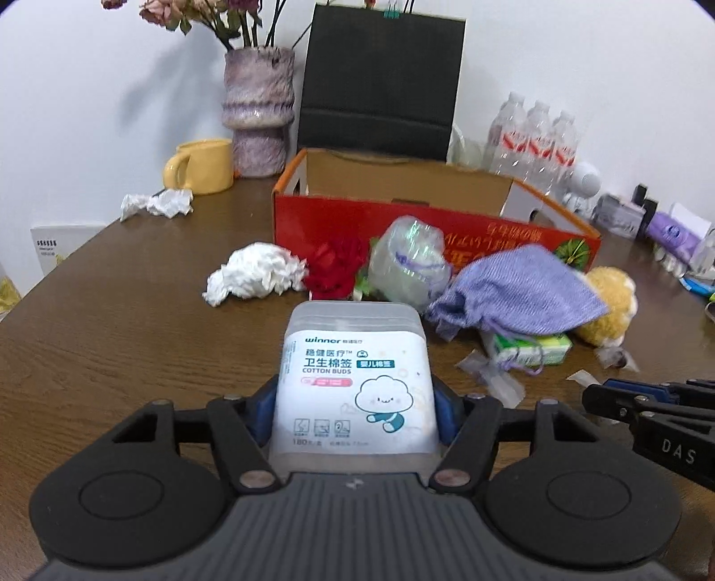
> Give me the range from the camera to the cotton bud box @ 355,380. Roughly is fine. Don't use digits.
twelve centimetres
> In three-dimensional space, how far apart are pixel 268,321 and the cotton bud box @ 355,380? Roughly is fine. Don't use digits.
thirteen centimetres
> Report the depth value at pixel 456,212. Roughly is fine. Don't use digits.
twenty-six centimetres
